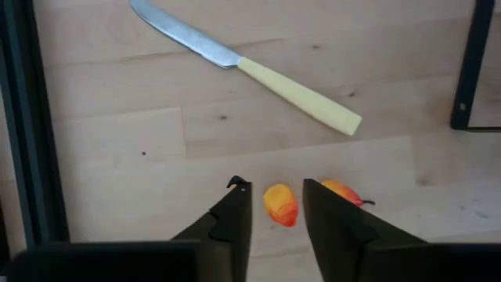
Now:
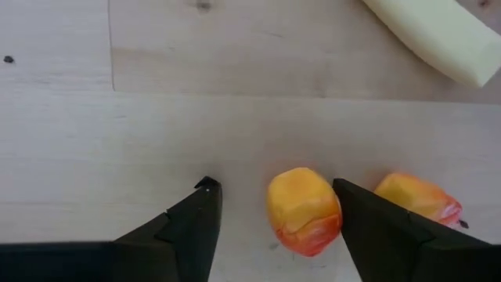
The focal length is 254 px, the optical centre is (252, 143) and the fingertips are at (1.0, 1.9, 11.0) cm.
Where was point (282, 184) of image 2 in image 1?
[268, 192]
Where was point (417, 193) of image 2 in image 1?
[332, 187]
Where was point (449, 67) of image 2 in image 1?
[336, 128]
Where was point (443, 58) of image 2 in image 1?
[332, 124]
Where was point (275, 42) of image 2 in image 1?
[258, 128]
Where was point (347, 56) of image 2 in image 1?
[292, 129]
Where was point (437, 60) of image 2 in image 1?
[330, 125]
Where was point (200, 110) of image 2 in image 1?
[228, 162]
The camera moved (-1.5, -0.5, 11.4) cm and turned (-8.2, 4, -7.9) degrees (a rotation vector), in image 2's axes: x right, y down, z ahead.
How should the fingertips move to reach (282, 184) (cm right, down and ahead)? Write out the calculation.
In image 1: (268, 192)
Lens distortion: small
With the camera's turn undone = (268, 192) rotated by (8.2, -4, 7.9) degrees = (246, 156)
Shift in x = 246 - 282 = -36 px
Pixels from centre = 246 - 252 = -6 px
Depth = (focal length * move right - pixels from centre * move ahead) / shift = (254 * (-1.5) - (-6) * 11.4) / (-36) = (-381 - (-68.4)) / (-36) = -312.6 / (-36) = 8.7 cm
Right of the camera = (x - centre x) * depth / focal length = (282 - 252) * 8.7 / 254 = 1.0 cm
Down from the camera = (y - centre y) * depth / focal length = (184 - 143) * 8.7 / 254 = 1.4 cm
Offset = (right, down, depth) - fingertips = (1.0, 1.4, 8.7) - (1.0, 1.9, 11.0) = (0.0, -0.5, -2.3) cm
Would the fingertips close on that exact spot? maybe
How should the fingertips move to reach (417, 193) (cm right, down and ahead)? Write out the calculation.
In image 1: (332, 187)
Lens distortion: small
With the camera's turn undone = (332, 187) rotated by (8.2, -4, 7.9) degrees = (308, 159)
Shift in x = 308 - 417 = -109 px
Pixels from centre = 308 - 252 = 56 px
Depth = (focal length * move right - pixels from centre * move ahead) / shift = (254 * (-1.5) - 56 * 11.4) / (-109) = (-381 - 638.4) / (-109) = -1019.4 / (-109) = 9.4 cm
Right of the camera = (x - centre x) * depth / focal length = (417 - 252) * 9.4 / 254 = 6.1 cm
Down from the camera = (y - centre y) * depth / focal length = (193 - 143) * 9.4 / 254 = 1.9 cm
Offset = (right, down, depth) - fingertips = (6.1, 1.9, 9.4) - (1.0, 1.9, 11.0) = (5.1, 0.0, -1.6) cm
Would the fingertips close on that exact spot? no
